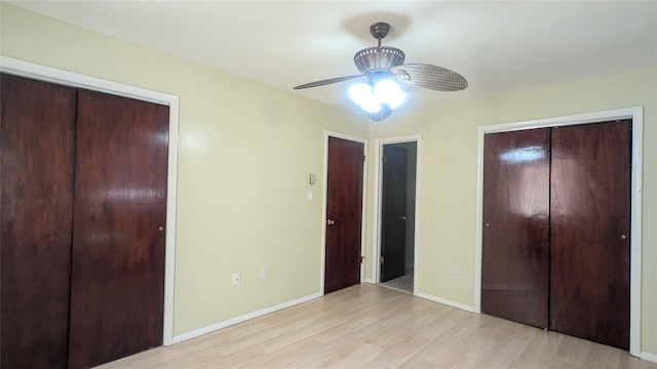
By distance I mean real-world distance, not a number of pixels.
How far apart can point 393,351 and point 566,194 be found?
7.07 ft

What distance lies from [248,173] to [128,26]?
1.49m

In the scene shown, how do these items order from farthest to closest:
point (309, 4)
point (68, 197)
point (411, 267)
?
point (411, 267)
point (68, 197)
point (309, 4)

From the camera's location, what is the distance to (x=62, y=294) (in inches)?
85.0

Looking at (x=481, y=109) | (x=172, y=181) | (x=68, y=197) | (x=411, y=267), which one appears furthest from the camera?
(x=411, y=267)

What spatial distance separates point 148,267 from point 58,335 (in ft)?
2.16

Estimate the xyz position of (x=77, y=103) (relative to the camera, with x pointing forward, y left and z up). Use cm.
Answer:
(220, 173, 56)

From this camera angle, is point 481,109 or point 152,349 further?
point 481,109

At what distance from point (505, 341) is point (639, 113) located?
7.36ft

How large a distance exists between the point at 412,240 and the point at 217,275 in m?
3.47

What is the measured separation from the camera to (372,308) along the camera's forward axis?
356 cm

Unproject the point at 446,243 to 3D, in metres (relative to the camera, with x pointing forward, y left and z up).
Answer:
(3.75, -1.38, -0.69)

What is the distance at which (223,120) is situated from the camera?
293 cm

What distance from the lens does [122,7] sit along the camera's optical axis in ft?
6.22

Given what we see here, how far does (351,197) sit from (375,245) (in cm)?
78

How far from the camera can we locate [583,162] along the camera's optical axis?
2906 mm

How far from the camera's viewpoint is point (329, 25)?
2.01m

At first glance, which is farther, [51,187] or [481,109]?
[481,109]

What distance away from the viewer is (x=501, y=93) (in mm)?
3357

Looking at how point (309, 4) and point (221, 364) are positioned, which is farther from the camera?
point (221, 364)

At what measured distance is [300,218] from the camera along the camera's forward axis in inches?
144

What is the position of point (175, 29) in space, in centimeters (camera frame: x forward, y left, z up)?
(214, 103, 104)

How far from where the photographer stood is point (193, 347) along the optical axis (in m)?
2.58
